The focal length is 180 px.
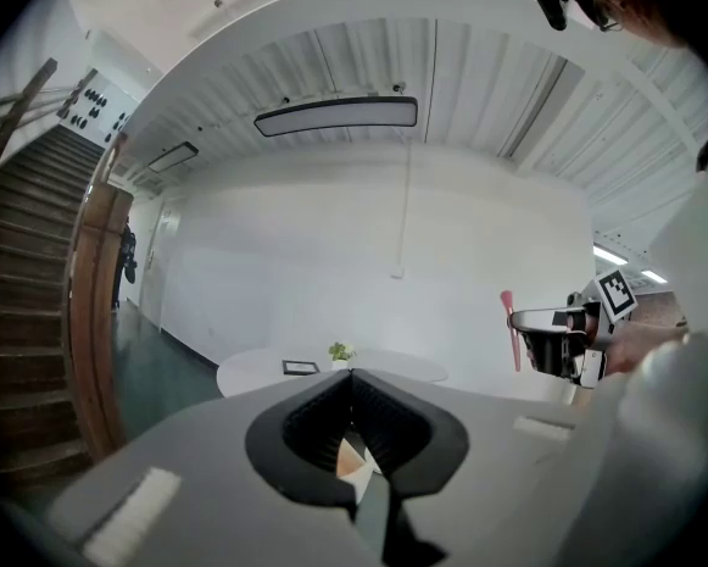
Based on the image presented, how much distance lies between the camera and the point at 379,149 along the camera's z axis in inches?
60.94

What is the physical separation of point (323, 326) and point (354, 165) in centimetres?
150.0

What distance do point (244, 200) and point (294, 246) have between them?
3.163 ft

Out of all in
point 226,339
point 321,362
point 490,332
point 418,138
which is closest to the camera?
point 321,362

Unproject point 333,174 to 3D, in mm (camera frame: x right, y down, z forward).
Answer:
(-197, -1041, 1604)

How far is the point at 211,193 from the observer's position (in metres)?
1.976

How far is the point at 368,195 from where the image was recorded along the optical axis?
150.8 centimetres

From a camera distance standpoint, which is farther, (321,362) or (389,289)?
(389,289)

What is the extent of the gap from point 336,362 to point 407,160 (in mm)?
1744

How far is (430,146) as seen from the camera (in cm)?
145.2

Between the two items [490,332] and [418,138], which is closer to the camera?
[490,332]

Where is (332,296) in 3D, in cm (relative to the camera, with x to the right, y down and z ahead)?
(-17.7, 10.8, 146.7)

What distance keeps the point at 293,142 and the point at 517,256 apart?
8.182 ft

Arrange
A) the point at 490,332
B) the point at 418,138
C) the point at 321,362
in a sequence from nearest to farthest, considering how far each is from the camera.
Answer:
1. the point at 321,362
2. the point at 490,332
3. the point at 418,138

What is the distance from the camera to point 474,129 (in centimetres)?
115.5

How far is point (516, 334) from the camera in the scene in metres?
0.205

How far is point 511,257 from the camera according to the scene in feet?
3.987

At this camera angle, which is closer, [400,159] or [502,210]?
[502,210]

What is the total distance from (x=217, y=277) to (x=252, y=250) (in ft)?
1.854

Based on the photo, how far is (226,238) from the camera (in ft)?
5.879

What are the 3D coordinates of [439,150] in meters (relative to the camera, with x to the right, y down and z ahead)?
(0.813, -1.261, 1.431)

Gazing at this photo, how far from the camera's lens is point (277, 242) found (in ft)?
5.361

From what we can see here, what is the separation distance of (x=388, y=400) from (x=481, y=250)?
5.221 feet
